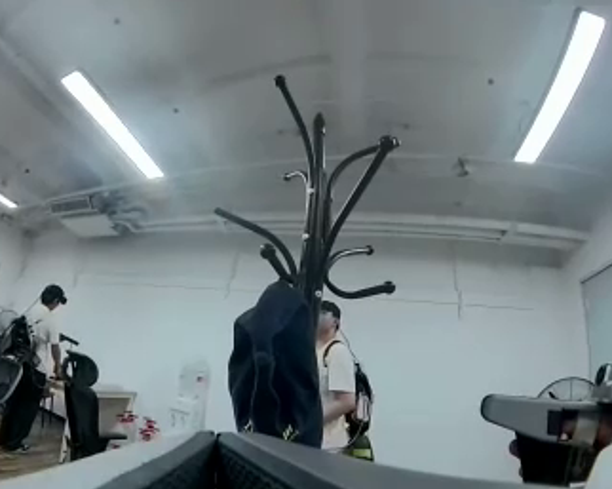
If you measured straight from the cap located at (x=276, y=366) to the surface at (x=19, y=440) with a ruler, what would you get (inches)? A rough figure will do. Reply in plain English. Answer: As the crow flies, the cap located at (x=276, y=366) to the surface at (x=19, y=440) is 132 inches.
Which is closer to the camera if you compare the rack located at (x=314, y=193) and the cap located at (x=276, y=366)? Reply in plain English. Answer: In the comparison between the rack located at (x=314, y=193) and the cap located at (x=276, y=366), the closer to the camera is the cap.
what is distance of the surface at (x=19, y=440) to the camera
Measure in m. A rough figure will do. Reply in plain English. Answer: The depth of the surface at (x=19, y=440) is 1.45 metres.
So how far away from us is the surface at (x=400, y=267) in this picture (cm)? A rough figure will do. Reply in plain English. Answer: The surface at (x=400, y=267) lies at roughly 327 centimetres from the camera.
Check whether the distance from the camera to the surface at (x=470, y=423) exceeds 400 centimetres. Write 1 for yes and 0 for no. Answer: 0
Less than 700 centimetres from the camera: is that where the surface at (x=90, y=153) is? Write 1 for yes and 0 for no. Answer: 1
